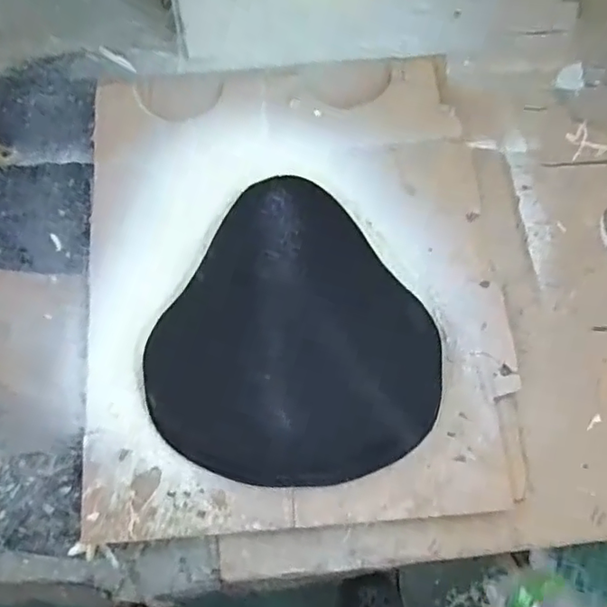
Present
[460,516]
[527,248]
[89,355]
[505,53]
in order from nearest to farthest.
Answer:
1. [460,516]
2. [89,355]
3. [527,248]
4. [505,53]

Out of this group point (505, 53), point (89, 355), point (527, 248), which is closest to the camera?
point (89, 355)

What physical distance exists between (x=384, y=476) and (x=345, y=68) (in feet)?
1.89

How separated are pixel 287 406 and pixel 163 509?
179 mm

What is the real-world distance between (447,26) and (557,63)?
0.18 metres

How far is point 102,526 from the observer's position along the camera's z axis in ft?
2.02

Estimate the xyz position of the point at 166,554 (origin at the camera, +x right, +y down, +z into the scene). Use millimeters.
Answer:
(-157, 287, 640)

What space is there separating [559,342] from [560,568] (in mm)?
832

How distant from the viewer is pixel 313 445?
2.031ft

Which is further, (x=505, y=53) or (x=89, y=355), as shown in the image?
(x=505, y=53)

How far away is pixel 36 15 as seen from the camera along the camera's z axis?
34.46 inches

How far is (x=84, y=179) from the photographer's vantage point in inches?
30.48

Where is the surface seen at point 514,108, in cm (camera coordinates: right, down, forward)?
(33.1, -30.6, 87.6)

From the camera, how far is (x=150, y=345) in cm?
65.7

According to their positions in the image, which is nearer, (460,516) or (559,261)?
(460,516)

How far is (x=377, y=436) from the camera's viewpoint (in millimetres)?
621

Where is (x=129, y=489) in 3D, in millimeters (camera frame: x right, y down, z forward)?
(-194, 207, 624)

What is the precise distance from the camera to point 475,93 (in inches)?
34.68

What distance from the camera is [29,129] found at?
79.7 centimetres

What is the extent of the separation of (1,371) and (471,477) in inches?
22.04

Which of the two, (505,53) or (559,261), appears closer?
(559,261)

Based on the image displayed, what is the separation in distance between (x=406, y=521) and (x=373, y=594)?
2.314 ft

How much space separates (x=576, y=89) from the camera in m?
0.88
